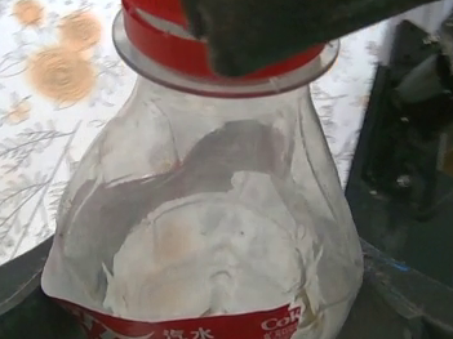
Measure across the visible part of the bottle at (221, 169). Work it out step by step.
Real size ~ 4.6 cm
Endpoints: (92, 144), (343, 193)
Size in pixels = sqrt((343 - 92)**2 + (193 - 144)**2) = 256 px
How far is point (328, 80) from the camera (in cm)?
45.3
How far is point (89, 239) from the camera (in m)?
0.09
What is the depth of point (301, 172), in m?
0.08
